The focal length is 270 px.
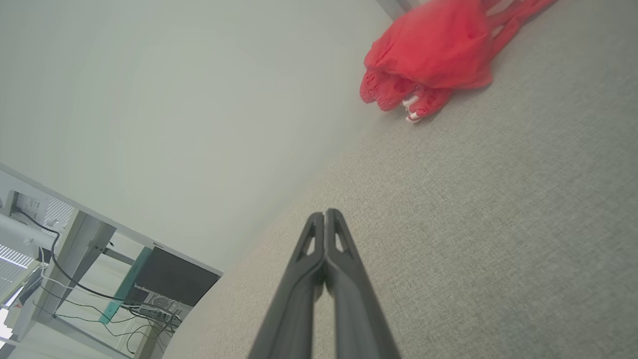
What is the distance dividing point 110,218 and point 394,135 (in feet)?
3.01

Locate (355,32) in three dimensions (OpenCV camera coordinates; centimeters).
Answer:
(8.4, -34.2, 64.1)

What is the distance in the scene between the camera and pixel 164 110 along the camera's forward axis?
0.69m

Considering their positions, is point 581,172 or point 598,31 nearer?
point 581,172

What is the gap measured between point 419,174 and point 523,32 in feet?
0.58

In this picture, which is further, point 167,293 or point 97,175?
point 167,293

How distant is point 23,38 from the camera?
564mm

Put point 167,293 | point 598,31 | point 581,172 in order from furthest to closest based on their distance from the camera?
1. point 167,293
2. point 598,31
3. point 581,172

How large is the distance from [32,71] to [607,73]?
3.184 feet

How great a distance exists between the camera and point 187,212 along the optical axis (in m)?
0.85

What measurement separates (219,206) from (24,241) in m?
0.86

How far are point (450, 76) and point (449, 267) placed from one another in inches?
7.02

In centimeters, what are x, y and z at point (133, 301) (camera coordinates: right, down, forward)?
(-88.7, 58.3, 124.3)

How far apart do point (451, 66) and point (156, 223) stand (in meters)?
0.92

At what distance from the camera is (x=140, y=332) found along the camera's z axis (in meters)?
1.64

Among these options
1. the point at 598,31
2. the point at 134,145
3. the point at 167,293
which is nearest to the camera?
the point at 598,31

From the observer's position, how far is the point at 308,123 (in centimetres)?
73.8

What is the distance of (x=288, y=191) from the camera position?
83.8 centimetres

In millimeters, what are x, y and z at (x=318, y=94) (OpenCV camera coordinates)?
(-3, -217, 703)

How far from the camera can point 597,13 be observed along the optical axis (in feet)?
0.67

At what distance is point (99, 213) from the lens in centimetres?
82.4

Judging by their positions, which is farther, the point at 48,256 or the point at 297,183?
the point at 48,256

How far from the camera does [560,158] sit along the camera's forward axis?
0.16 m
